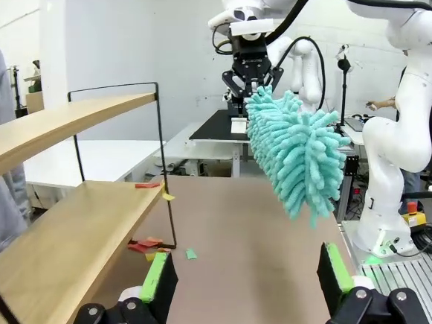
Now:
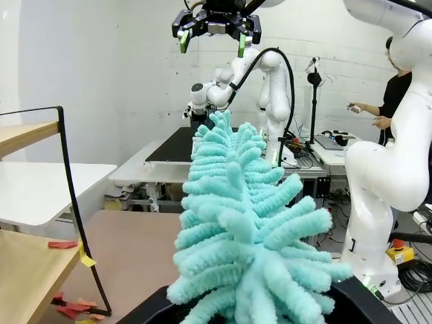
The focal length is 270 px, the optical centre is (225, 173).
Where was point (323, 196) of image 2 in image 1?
[351, 174]
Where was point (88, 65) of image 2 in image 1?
[129, 52]
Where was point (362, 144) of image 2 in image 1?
[377, 119]
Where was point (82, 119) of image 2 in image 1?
hidden
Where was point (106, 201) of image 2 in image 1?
[146, 179]
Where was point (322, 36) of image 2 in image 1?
[351, 23]
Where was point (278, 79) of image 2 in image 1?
[310, 64]
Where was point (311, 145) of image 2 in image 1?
[341, 127]
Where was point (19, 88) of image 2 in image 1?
[67, 73]
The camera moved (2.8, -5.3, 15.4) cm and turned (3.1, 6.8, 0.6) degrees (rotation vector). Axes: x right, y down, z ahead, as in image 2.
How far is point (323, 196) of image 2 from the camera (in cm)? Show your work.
In image 1: (351, 174)
Lens distortion: too large to triangulate
Depth ≈ 175.9 cm
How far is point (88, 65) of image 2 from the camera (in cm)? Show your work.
In image 1: (129, 52)
Lens distortion: too large to triangulate
Depth ≈ 220.1 cm
